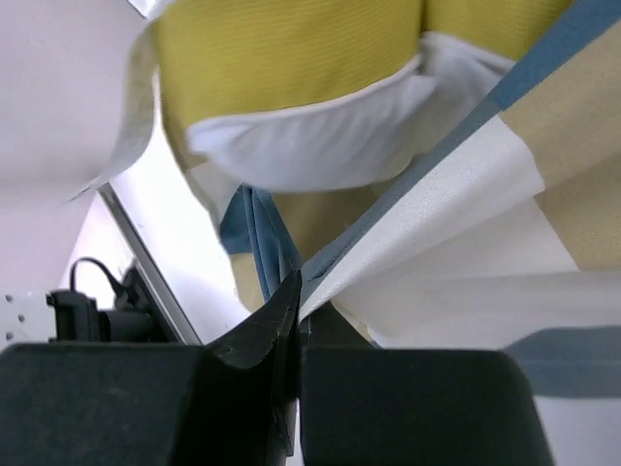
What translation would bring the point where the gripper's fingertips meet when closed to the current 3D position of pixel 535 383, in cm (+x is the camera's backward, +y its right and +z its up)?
(-8.1, 14.1, -7.5)

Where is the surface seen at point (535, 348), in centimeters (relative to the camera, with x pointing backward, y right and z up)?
(-22.7, 13.3, -7.1)

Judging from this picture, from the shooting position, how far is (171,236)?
0.512 meters

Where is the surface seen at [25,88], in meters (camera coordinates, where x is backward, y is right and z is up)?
(-0.529, -0.405, 0.198)

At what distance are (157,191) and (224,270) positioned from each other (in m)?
0.192

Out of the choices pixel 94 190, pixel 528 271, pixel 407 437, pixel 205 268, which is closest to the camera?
pixel 407 437

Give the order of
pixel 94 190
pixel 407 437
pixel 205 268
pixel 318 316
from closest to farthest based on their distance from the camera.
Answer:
pixel 407 437 → pixel 318 316 → pixel 205 268 → pixel 94 190

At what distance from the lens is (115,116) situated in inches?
24.50

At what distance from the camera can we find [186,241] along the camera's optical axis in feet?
1.599

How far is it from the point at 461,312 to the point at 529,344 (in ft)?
0.144

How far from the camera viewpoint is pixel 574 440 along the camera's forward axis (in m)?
0.220

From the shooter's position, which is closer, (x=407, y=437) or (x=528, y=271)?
(x=407, y=437)

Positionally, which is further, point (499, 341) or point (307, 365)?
point (499, 341)

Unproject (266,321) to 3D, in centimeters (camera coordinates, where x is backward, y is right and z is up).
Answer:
(-9.2, -1.2, -2.2)

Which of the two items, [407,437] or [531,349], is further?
[531,349]

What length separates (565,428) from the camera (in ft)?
0.733

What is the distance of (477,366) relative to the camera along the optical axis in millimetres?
32

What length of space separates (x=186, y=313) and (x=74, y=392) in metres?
0.473

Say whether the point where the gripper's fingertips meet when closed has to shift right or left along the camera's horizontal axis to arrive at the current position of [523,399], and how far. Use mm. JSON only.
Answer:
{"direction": "right", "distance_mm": 23}

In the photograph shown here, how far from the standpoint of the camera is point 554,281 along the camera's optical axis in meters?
0.211

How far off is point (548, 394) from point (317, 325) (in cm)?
21.1

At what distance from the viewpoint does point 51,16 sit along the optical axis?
0.502m

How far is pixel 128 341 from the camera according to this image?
47.0 cm

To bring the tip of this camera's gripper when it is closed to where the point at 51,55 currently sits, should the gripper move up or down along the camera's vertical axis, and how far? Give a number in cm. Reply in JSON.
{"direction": "up", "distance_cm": 26.2}

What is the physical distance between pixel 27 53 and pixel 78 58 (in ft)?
0.191

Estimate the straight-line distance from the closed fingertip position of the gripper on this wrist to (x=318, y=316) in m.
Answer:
0.054

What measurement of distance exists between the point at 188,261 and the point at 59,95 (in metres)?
0.332
